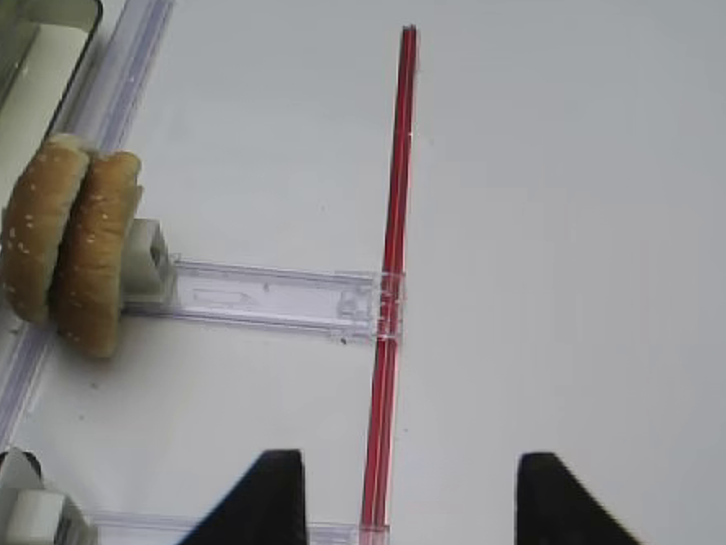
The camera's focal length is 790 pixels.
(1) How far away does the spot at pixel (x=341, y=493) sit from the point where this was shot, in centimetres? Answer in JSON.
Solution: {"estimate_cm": 34.2}
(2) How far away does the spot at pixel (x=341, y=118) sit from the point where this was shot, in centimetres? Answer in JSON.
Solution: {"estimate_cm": 45.3}
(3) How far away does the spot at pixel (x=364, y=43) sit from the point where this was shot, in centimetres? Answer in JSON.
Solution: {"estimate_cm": 48.4}
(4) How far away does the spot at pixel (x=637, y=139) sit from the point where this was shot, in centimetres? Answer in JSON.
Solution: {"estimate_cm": 44.5}
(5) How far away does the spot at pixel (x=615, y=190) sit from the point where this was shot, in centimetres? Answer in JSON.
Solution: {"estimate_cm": 42.6}
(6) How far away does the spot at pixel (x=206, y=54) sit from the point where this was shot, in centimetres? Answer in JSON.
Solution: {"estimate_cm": 47.7}
